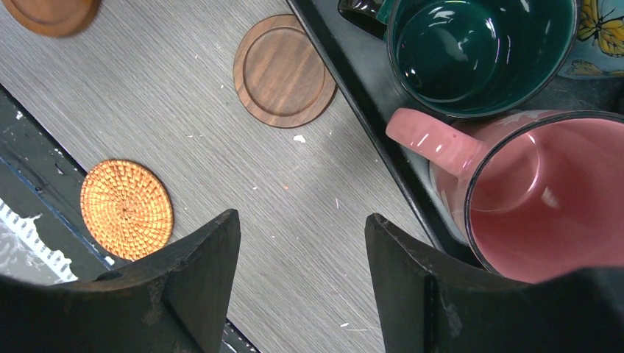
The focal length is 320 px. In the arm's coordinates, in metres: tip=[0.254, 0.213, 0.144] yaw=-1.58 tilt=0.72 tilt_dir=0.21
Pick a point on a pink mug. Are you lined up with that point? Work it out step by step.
Pink mug: at (537, 191)
Going straight down, the gripper lands at: (332, 174)
Error right in the picture ≈ 0.156 m
Error up in the picture ≈ -0.006 m
Picture right, in the arm's axes = (cos(yaw), sin(yaw)) = (cos(-1.58), sin(-1.58)) = (-0.009, -1.000)
Picture up, in the arm's axes = (-sin(yaw), cos(yaw)) = (1.000, -0.009)
Move = error right × picture right + error up × picture up = 0.156 × (-0.009, -1.000) + (-0.006) × (1.000, -0.009) = (-0.007, -0.156) m
Goal = tip + move = (0.254, 0.213) + (-0.007, -0.156) = (0.247, 0.057) m
Distance to move = √((-0.007)² + (-0.156)²) = 0.156 m
Lined up (within 0.02 m)? 0.156 ≥ 0.02, so no
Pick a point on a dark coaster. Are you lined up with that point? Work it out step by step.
Dark coaster: at (283, 70)
Going straight down, the gripper lands at: (332, 174)
Error right in the picture ≈ -0.041 m
Error up in the picture ≈ 0.088 m
Picture right, in the arm's axes = (cos(yaw), sin(yaw)) = (cos(-1.58), sin(-1.58)) = (-0.009, -1.000)
Picture up, in the arm's axes = (-sin(yaw), cos(yaw)) = (1.000, -0.009)
Move = error right × picture right + error up × picture up = -0.041 × (-0.009, -1.000) + 0.088 × (1.000, -0.009) = (0.088, 0.040) m
Goal = tip + move = (0.254, 0.213) + (0.088, 0.040) = (0.342, 0.253) m
Distance to move = √(0.088² + 0.040²) = 0.097 m
Lined up (within 0.02 m)? 0.097 ≥ 0.02, so no
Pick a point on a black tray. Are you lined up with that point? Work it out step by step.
Black tray: at (369, 96)
Going straight down, the gripper lands at: (332, 174)
Error right in the picture ≈ 0.029 m
Error up in the picture ≈ 0.065 m
Picture right, in the arm's axes = (cos(yaw), sin(yaw)) = (cos(-1.58), sin(-1.58)) = (-0.009, -1.000)
Picture up, in the arm's axes = (-sin(yaw), cos(yaw)) = (1.000, -0.009)
Move = error right × picture right + error up × picture up = 0.029 × (-0.009, -1.000) + 0.065 × (1.000, -0.009) = (0.065, -0.030) m
Goal = tip + move = (0.254, 0.213) + (0.065, -0.030) = (0.319, 0.183) m
Distance to move = √(0.065² + (-0.030)²) = 0.072 m
Lined up (within 0.02 m)? 0.072 ≥ 0.02, so no
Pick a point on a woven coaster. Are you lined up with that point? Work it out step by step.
Woven coaster: at (126, 209)
Going straight down, the gripper lands at: (332, 174)
Error right in the picture ≈ -0.212 m
Error up in the picture ≈ -0.042 m
Picture right, in the arm's axes = (cos(yaw), sin(yaw)) = (cos(-1.58), sin(-1.58)) = (-0.009, -1.000)
Picture up, in the arm's axes = (-sin(yaw), cos(yaw)) = (1.000, -0.009)
Move = error right × picture right + error up × picture up = -0.212 × (-0.009, -1.000) + (-0.042) × (1.000, -0.009) = (-0.040, 0.212) m
Goal = tip + move = (0.254, 0.213) + (-0.040, 0.212) = (0.214, 0.425) m
Distance to move = √((-0.040)² + 0.212²) = 0.216 m
Lined up (within 0.02 m)? 0.216 ≥ 0.02, so no
